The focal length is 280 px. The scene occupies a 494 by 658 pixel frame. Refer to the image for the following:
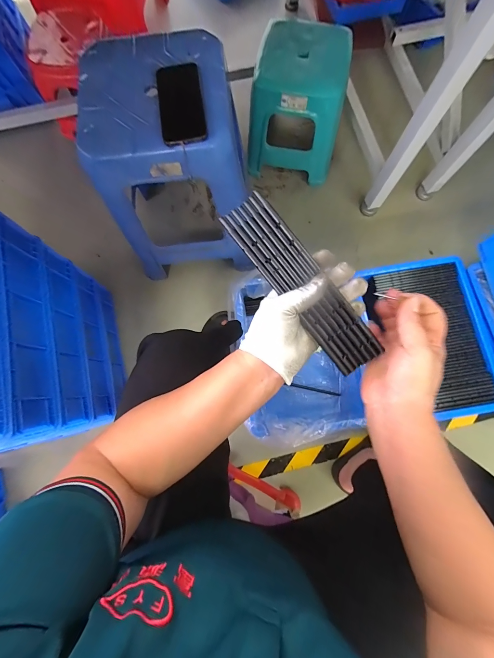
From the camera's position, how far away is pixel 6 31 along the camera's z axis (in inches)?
31.36

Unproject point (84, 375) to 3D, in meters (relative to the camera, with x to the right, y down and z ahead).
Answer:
(-0.363, 0.104, 0.618)

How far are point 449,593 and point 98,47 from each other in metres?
0.922

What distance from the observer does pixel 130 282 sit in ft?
2.821

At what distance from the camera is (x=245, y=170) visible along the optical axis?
799 millimetres

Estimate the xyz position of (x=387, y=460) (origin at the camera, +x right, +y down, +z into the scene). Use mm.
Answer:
(143, 133, 280)

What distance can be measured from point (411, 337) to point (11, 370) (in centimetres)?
55.0

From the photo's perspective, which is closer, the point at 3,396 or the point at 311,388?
the point at 3,396

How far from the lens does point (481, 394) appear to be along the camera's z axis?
687mm

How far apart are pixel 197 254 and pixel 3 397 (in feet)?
1.848

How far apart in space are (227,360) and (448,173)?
92.7cm

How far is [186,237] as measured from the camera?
1.006 meters

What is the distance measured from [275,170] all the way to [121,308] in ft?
2.285

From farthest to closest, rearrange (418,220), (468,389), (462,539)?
(418,220), (468,389), (462,539)

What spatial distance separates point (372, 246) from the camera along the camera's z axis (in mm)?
913

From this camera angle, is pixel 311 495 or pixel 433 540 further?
pixel 311 495

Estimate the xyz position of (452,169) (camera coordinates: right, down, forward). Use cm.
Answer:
(58.9, -45.8, 78.9)

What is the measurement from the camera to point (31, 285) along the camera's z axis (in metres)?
0.512

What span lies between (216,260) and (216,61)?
44.5 centimetres

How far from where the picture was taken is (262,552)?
34.6 centimetres

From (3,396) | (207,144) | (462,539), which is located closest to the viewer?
(462,539)

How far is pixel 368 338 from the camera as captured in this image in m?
0.307

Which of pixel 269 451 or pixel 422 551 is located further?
pixel 269 451
